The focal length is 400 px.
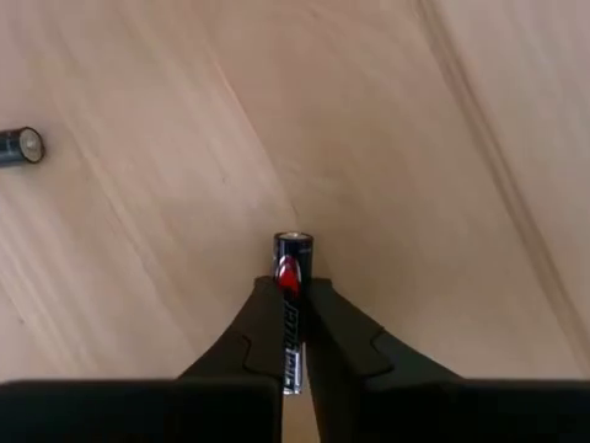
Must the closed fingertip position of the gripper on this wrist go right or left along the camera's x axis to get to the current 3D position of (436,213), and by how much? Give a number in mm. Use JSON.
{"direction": "right", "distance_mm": 34}

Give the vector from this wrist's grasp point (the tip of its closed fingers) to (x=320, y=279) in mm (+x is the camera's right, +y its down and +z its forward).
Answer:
(5, -5, -6)

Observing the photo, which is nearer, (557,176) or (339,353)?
(339,353)

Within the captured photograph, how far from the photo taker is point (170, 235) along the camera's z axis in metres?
0.110

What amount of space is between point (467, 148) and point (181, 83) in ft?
0.243

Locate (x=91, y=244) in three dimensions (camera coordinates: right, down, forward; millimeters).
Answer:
(-60, 7, 112)

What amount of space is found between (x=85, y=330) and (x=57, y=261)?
0.023 m

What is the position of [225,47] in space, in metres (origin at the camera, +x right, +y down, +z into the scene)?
(-0.018, -0.044, 0.100)

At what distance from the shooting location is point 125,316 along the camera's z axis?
115 mm

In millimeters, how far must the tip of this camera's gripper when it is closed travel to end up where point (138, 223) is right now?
50

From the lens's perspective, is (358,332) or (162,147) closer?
(358,332)

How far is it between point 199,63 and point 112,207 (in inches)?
1.83

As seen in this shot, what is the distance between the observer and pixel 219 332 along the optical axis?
0.114m

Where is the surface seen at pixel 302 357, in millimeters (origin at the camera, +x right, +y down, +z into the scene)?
(2, 36, 104)

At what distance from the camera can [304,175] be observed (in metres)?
0.104

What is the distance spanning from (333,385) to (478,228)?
0.057 m

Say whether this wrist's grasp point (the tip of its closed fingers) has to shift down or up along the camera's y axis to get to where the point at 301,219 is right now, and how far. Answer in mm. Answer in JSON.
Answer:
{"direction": "up", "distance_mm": 21}

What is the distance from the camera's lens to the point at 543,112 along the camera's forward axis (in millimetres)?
98

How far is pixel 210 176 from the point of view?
10.6 cm

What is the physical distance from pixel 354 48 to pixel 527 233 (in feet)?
0.205

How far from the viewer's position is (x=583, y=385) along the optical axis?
0.120ft

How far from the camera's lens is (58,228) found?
11.2 cm

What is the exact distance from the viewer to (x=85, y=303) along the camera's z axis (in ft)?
0.380

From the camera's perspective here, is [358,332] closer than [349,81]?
Yes
